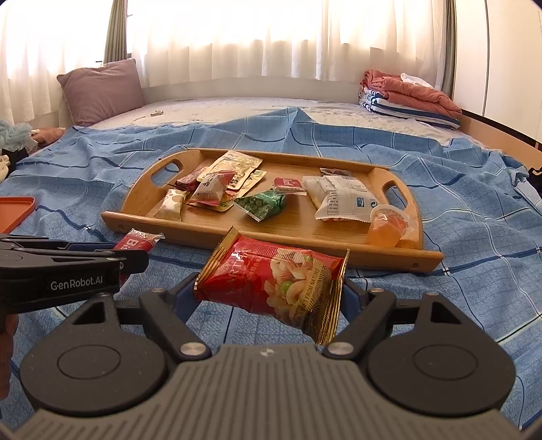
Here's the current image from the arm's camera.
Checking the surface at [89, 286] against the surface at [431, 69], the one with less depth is the surface at [89, 286].
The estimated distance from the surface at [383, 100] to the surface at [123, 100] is 1.576 meters.
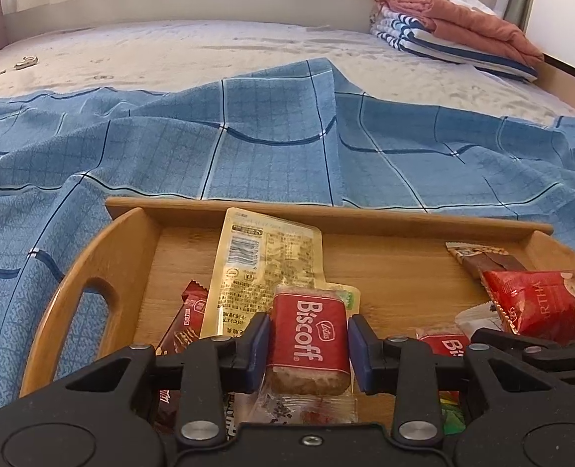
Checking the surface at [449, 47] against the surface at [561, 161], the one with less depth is the surface at [561, 161].
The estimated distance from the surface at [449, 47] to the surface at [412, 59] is 0.154 meters.
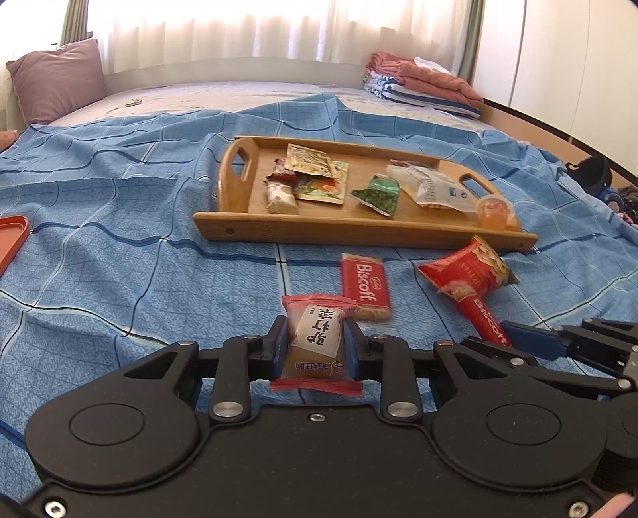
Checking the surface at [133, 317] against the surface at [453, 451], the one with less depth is the surface at [453, 451].
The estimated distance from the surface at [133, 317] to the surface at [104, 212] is 0.160 meters.
